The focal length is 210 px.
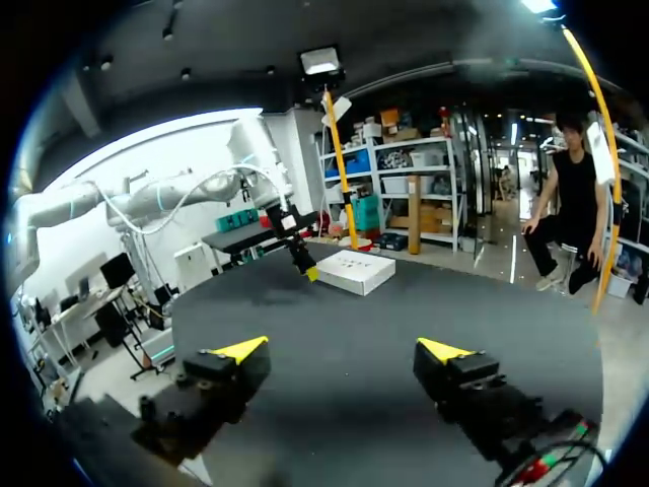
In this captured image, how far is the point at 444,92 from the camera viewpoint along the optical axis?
79.77 inches

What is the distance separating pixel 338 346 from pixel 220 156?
350.3cm

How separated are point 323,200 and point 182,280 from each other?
285.3 centimetres

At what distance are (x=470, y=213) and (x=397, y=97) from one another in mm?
2301

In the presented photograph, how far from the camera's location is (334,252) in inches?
33.73

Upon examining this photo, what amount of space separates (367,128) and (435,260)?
201.1 centimetres

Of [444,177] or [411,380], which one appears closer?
[411,380]

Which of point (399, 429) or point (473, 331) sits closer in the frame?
point (399, 429)

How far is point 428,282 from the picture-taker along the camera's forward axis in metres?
0.52

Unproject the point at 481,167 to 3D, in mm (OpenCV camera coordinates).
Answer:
(1549, -1010, 1783)

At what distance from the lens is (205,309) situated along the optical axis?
560 millimetres

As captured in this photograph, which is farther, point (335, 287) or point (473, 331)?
point (335, 287)

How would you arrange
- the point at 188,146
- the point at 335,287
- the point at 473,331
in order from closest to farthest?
1. the point at 473,331
2. the point at 335,287
3. the point at 188,146

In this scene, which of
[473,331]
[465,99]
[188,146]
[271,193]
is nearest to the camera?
[473,331]

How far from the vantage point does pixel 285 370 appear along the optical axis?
327 mm

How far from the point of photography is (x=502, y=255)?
2.08 meters

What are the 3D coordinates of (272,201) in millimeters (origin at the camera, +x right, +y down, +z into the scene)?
(-145, -127, 430)

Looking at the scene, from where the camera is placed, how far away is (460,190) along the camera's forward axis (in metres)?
2.31

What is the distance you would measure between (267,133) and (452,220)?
100.12 inches

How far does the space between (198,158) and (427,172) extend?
335.5 centimetres

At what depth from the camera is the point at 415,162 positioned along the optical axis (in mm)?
2406

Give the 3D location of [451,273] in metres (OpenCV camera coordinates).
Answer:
(0.314, 0.036, 0.535)

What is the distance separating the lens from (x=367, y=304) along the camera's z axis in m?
0.48
